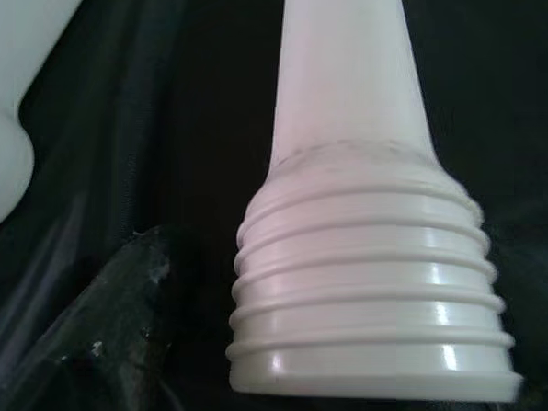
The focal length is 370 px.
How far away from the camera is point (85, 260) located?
93mm

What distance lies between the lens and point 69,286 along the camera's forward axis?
0.091 metres

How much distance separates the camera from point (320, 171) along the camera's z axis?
64mm

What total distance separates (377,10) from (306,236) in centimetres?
6.5

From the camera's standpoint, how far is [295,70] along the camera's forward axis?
0.086 m

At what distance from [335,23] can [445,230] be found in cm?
5.7

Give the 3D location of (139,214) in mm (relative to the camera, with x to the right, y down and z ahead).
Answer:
(-36, 2, 99)

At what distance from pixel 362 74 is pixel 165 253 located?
55 millimetres

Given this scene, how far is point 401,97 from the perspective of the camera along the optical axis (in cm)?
7.8

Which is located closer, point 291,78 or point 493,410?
point 493,410

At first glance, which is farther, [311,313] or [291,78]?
[291,78]

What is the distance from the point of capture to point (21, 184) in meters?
0.105

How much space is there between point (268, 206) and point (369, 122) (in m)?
0.027

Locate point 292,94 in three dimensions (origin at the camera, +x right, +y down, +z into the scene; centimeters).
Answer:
(0.4, -2.5, 8.3)

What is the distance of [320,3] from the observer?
0.098 metres

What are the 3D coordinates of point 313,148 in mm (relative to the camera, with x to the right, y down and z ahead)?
(8, -11, 71)

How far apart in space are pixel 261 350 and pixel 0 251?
7.8 centimetres

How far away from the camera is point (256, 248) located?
63 millimetres

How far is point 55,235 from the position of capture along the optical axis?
9.6cm
